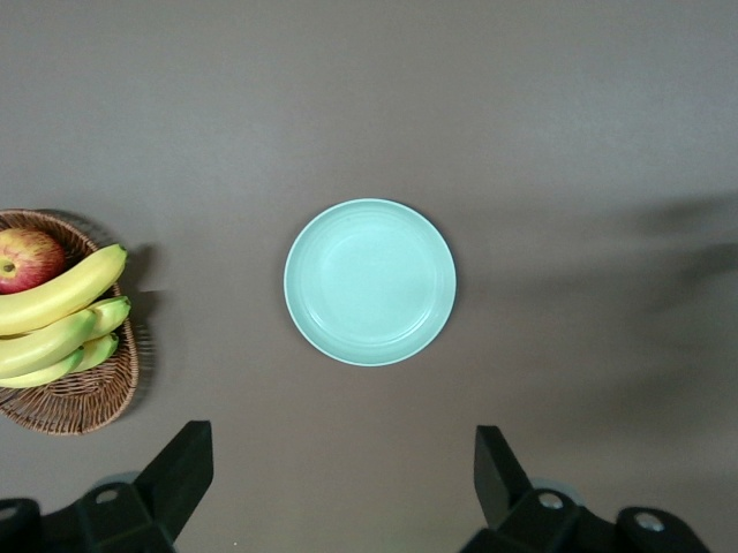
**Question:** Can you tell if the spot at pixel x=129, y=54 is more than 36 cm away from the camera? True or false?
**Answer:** true

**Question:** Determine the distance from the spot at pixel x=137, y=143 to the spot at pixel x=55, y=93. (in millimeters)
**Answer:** 100 mm

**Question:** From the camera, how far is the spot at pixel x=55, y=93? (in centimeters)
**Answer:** 49.3 cm

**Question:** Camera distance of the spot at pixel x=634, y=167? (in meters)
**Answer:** 0.516 m

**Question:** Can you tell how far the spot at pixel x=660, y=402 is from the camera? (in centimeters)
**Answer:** 58.0 cm

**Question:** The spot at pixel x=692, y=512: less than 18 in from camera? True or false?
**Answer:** false

